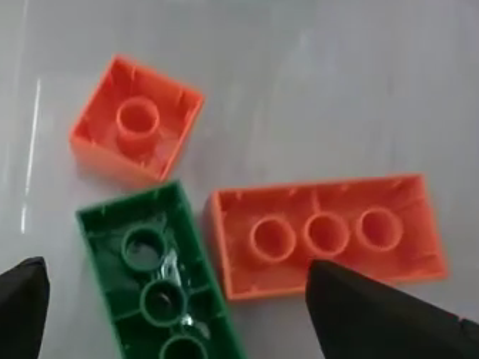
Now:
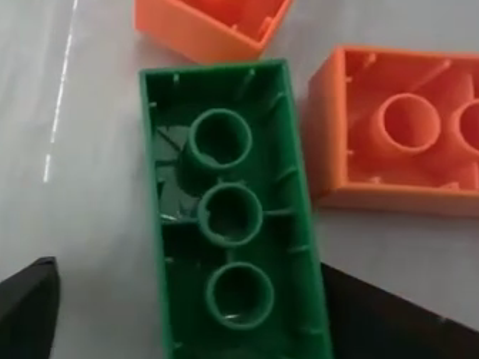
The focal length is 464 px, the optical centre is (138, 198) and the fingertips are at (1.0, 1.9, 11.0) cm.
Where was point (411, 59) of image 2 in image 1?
[267, 192]
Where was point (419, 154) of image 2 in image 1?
[283, 261]
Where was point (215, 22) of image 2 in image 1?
[129, 162]
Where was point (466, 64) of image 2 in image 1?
[308, 189]
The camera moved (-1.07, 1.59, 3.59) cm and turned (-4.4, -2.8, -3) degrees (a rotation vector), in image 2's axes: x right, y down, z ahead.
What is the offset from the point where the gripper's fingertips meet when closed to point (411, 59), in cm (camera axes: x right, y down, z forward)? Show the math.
In image 1: (267, 192)
Lens distortion: small
Corrected for the turn = (267, 192) rotated by (4.4, 2.8, 3) degrees = (293, 163)
Disparity in x = 293 - 411 = -118 px
Pixels from centre = 293 - 138 = 155 px
Depth = (focal length * move right - pixels from centre * move ahead) / disparity = (464 * (-1.07) - 155 * 3.59) / (-118) = (-496.48 - 556.45) / (-118) = -1052.93 / (-118) = 8.9 cm
Right of the camera = (x - centre x) * depth / focal length = (411 - 138) * 8.9 / 464 = 5.2 cm
Down from the camera = (y - centre y) * depth / focal length = (59 - 198) * 8.9 / 464 = -2.7 cm
From the fingertips = (right, down, depth) - fingertips = (5.2, -2.7, 8.9) - (1.0, 1.9, 11.0) = (4.2, -4.6, -2.1) cm
Between the fingers? no
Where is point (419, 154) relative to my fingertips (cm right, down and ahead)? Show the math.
In image 1: (283, 261)
Lens distortion: small
Corrected for the turn = (283, 261) rotated by (4.4, 2.8, 3) degrees = (304, 234)
Disparity in x = 304 - 419 = -115 px
Pixels from centre = 304 - 138 = 166 px
Depth = (focal length * move right - pixels from centre * move ahead) / disparity = (464 * (-1.07) - 166 * 3.59) / (-115) = (-496.48 - 595.94) / (-115) = -1092.42 / (-115) = 9.5 cm
Right of the camera = (x - centre x) * depth / focal length = (419 - 138) * 9.5 / 464 = 5.8 cm
Down from the camera = (y - centre y) * depth / focal length = (154 - 198) * 9.5 / 464 = -0.9 cm
From the fingertips = (right, down, depth) - fingertips = (5.8, -0.9, 9.5) - (1.0, 1.9, 11.0) = (4.8, -2.8, -1.5) cm
Between the fingers? no
